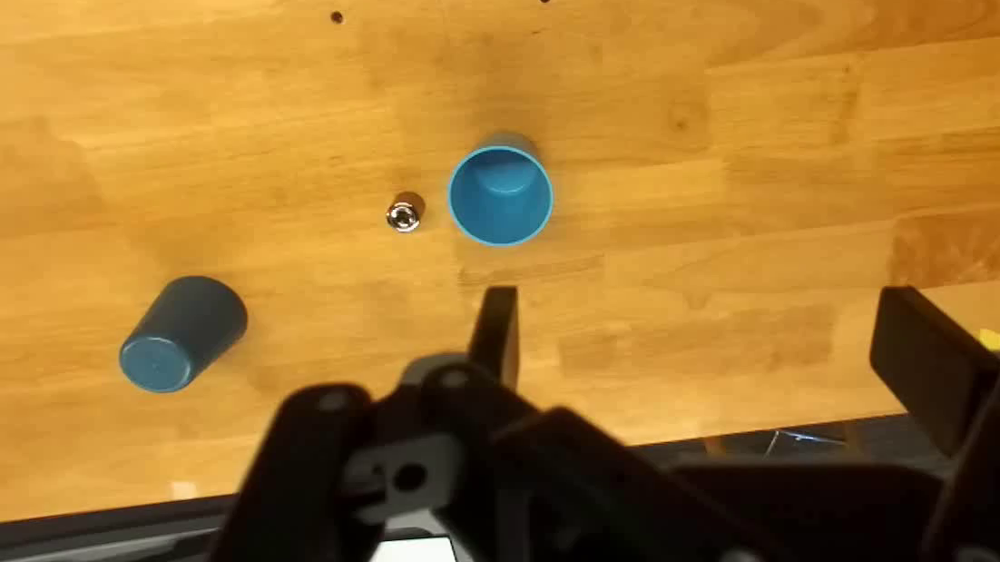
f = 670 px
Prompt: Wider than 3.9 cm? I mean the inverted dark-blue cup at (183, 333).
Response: Yep.

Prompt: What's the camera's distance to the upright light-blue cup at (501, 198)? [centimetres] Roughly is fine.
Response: 55 cm.

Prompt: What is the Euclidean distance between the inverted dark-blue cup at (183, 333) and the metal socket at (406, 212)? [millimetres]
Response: 198 mm.

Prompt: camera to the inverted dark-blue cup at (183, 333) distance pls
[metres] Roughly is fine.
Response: 0.53 m.

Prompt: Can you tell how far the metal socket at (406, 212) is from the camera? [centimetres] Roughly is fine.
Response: 55 cm.

